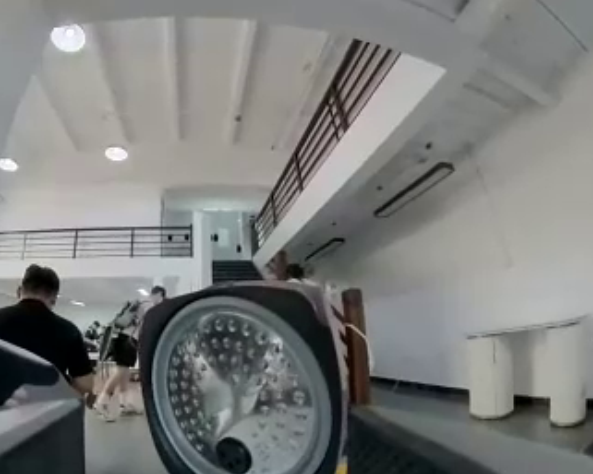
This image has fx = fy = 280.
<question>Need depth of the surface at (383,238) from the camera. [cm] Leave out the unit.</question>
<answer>413.4</answer>
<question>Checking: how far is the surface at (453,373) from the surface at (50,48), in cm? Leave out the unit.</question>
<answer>760.1</answer>
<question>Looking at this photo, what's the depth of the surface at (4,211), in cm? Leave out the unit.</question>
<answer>459.6</answer>
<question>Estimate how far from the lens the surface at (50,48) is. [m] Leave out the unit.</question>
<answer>3.180</answer>
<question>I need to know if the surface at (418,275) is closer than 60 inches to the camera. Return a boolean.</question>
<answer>False</answer>
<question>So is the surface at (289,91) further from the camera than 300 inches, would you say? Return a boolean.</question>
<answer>False</answer>
